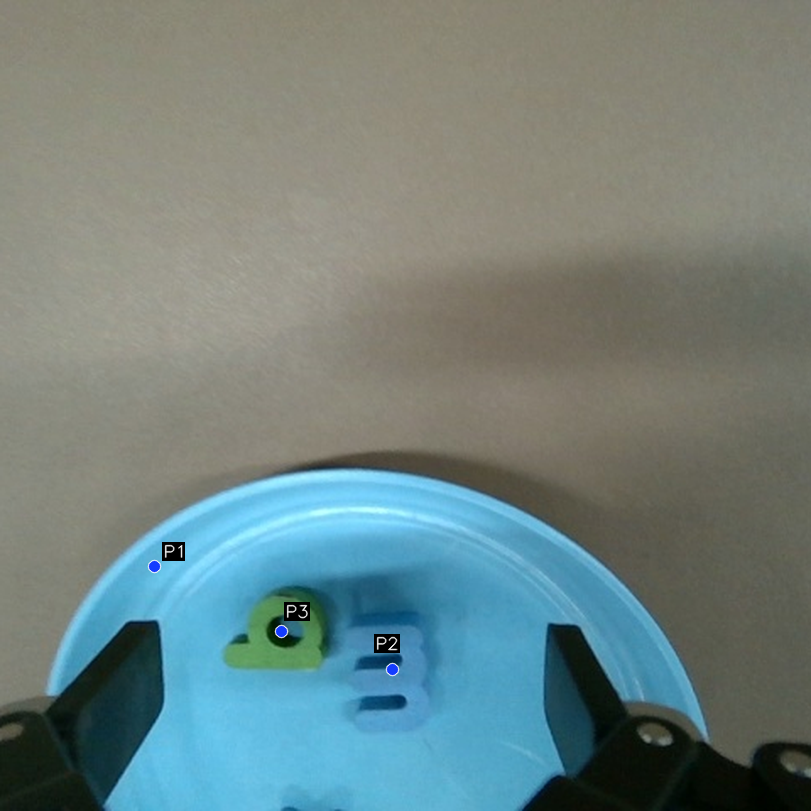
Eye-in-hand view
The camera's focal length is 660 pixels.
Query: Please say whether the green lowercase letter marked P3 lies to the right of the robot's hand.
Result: Nope
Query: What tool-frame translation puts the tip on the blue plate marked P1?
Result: That's 6.3 cm to the left, 1.2 cm up and 3.6 cm forward.
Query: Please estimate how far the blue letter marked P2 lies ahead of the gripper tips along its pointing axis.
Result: 3.7 cm forward.
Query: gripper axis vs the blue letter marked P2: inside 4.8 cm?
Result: Yep
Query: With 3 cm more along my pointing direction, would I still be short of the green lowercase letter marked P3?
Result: Yep
